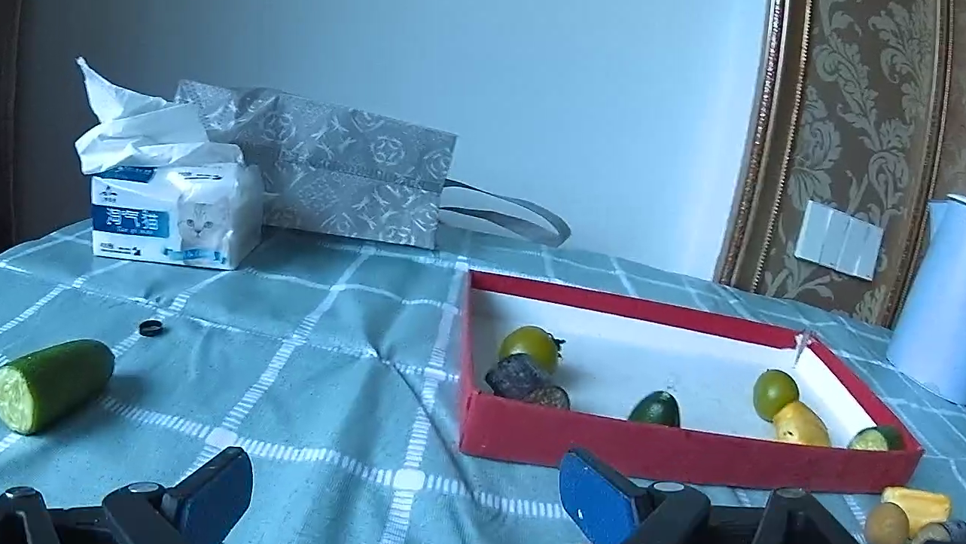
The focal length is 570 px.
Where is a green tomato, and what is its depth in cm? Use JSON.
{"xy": [545, 340], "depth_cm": 32.6}
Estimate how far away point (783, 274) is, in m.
0.72
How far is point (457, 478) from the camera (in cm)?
24.5
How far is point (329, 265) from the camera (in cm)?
48.7
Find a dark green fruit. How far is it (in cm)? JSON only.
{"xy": [38, 388], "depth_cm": 21.2}
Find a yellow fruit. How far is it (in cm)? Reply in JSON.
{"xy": [796, 425], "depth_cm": 28.4}
